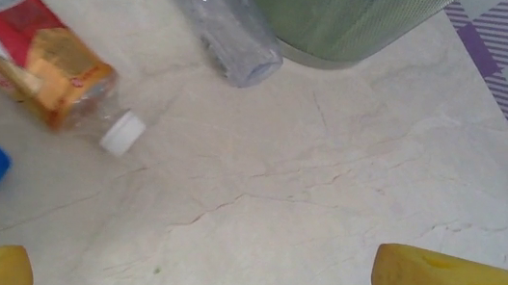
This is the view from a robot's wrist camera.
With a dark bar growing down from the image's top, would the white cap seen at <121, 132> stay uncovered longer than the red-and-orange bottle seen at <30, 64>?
yes
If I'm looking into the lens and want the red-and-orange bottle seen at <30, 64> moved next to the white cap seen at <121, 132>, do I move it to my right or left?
left
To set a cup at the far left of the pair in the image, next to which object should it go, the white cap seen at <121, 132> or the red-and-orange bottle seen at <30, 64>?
the red-and-orange bottle
